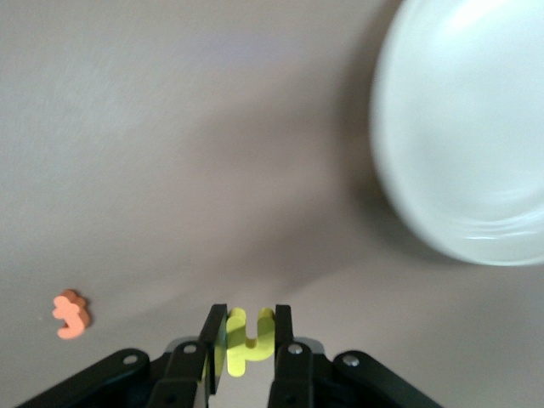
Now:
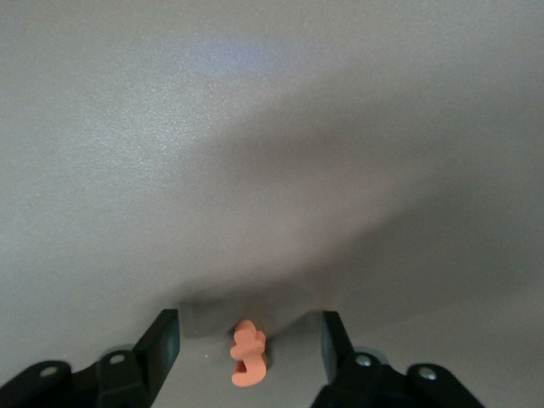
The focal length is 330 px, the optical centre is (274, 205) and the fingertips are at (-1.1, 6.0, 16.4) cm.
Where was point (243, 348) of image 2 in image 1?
[63, 310]
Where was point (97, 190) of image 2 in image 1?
out of view
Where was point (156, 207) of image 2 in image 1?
out of view
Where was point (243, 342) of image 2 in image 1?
[63, 305]
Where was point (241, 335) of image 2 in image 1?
[59, 300]
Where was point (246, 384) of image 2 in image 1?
[69, 337]
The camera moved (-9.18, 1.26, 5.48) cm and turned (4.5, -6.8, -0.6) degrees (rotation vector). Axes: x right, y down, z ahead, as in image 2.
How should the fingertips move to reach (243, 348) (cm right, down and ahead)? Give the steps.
Match in image 1: (63, 310)
Lens distortion: small
Corrected for the turn = (63, 310) rotated by (-4.5, 6.8, 0.6) degrees = (109, 329)
Shift in x = 109 - 243 = -134 px
Pixels from centre = 109 - 274 = -165 px
Depth = (focal length * move right - pixels from centre * move ahead) / shift = (330 * (-9.18) - (-165) * 5.48) / (-134) = (-3029.4 - (-904.2)) / (-134) = -2125.2 / (-134) = 15.9 cm
Right of the camera = (x - centre x) * depth / focal length = (243 - 274) * 15.9 / 330 = -1.5 cm
Down from the camera = (y - centre y) * depth / focal length = (348 - 205) * 15.9 / 330 = 6.9 cm
Offset = (right, down, depth) - fingertips = (-1.5, 6.9, 15.9) - (-1.1, 6.0, 16.4) = (-0.4, 0.9, -0.5) cm
Between the fingers? yes
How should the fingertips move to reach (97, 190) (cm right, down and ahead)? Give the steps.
Match in image 1: out of view, so can't triangulate
Depth by eye ≈ 14.8 cm
Right of the camera = (x - centre x) * depth / focal length = (97 - 274) * 14.8 / 330 = -7.9 cm
Down from the camera = (y - centre y) * depth / focal length = (190 - 205) * 14.8 / 330 = -0.7 cm
Offset = (right, down, depth) - fingertips = (-7.9, -0.7, 14.8) - (-1.1, 6.0, 16.4) = (-6.8, -6.7, -1.6) cm
Between the fingers? no
